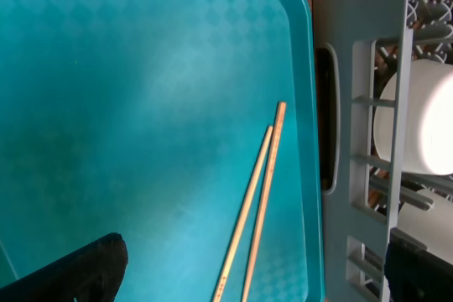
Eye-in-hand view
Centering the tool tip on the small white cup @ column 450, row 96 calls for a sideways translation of 6.5 in to the right.
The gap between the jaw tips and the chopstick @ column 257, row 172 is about 7.4 in.
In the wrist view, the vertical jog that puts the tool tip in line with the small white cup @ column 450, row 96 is 0.5 in up.
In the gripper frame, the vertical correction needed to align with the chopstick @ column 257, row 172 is 2.8 in down.
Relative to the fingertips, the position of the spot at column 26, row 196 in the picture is higher.
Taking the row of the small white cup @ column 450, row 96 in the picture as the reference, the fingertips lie below it.
